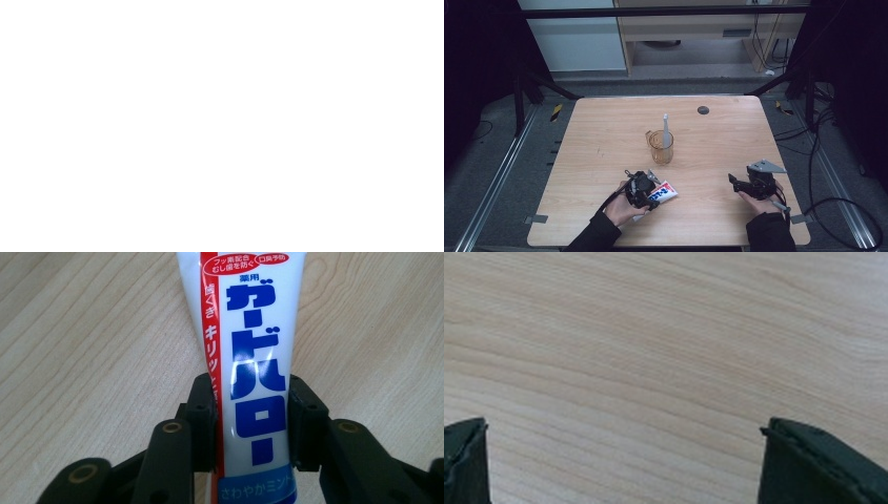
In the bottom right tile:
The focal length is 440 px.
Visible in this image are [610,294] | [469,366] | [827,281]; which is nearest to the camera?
[469,366]

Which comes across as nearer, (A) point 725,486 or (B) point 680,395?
(A) point 725,486

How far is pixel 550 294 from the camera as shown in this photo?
0.720ft

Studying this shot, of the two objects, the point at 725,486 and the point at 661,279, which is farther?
the point at 661,279

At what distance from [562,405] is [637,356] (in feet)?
0.136

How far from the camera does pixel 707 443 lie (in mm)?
172

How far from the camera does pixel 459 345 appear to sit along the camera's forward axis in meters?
0.191

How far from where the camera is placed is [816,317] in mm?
226

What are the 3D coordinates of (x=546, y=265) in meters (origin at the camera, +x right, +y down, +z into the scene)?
(-0.065, -0.062, 0.236)

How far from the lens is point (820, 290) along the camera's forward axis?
239 millimetres

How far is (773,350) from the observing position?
0.208 m

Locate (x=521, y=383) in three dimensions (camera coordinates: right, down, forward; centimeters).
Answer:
(-6.2, 0.2, 18.1)

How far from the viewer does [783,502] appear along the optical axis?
0.096 m

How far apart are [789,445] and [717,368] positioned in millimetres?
105

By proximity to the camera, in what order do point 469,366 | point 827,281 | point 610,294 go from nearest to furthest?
point 469,366 < point 610,294 < point 827,281

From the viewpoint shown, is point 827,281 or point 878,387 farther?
point 827,281

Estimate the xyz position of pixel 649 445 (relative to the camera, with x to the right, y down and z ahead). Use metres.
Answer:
(-0.007, 0.026, 0.168)

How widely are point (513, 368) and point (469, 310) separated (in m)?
0.048

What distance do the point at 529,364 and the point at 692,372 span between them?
2.84 inches

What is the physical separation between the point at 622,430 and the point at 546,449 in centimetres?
3.1

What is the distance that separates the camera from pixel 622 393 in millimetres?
183

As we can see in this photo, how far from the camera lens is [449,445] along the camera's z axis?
0.259 ft
